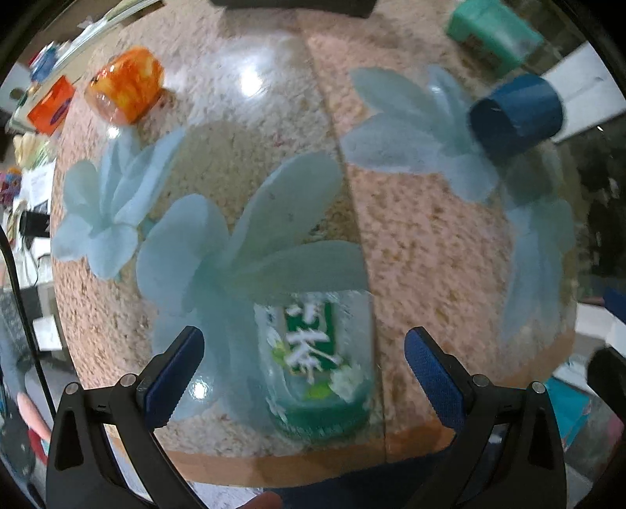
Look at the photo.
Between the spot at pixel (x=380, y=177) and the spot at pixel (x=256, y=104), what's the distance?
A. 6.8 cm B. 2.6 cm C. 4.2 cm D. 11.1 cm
D

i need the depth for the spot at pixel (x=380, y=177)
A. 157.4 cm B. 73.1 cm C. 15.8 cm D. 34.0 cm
C

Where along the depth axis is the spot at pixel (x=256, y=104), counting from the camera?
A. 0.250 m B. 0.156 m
B

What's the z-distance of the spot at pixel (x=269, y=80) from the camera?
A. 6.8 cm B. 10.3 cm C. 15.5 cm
C

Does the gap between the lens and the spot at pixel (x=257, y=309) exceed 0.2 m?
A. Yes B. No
B

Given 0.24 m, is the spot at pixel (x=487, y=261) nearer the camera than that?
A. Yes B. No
A

